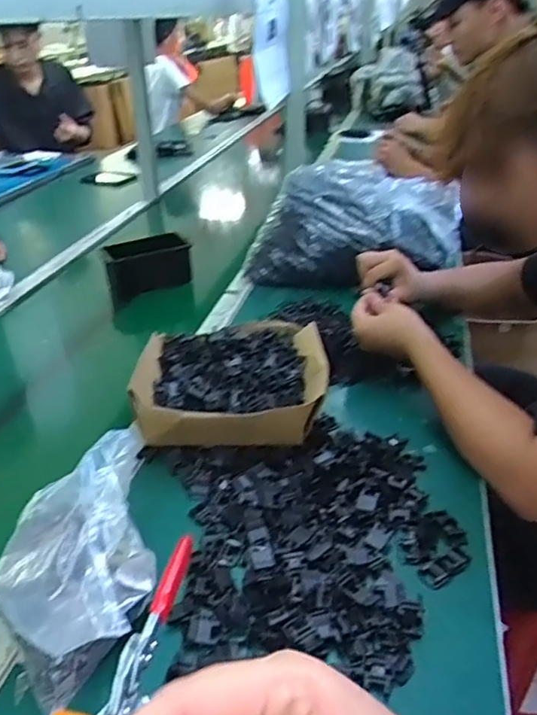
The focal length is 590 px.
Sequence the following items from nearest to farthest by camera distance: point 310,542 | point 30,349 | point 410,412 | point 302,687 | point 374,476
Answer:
point 302,687 → point 310,542 → point 374,476 → point 410,412 → point 30,349

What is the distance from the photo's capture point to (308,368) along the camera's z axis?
0.76 metres

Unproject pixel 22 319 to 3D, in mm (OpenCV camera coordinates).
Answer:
(-870, -134, 2039)

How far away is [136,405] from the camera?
681 millimetres

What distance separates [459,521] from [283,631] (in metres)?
0.23

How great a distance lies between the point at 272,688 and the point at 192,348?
68.9 centimetres

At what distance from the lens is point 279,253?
1115 mm

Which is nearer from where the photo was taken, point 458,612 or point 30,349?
point 458,612

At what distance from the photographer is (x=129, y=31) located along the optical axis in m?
1.49

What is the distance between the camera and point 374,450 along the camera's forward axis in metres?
0.68

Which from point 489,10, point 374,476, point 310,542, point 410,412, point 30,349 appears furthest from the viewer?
point 30,349

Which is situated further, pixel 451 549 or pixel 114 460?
pixel 451 549

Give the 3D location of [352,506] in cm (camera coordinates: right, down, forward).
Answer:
(8.8, 15.7, 61.8)

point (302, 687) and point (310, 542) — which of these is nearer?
point (302, 687)

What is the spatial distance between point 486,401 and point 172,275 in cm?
68.5

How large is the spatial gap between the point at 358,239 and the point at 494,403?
18.52 inches

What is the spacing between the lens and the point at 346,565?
553 millimetres

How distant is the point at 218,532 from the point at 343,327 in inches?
15.90

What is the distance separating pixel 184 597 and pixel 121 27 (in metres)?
1.45

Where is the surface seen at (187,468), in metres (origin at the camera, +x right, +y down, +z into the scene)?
(-0.095, 0.131, 0.680)

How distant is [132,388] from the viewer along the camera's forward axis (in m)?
0.69

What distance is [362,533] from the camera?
59.3 cm

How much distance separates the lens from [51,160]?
2005mm
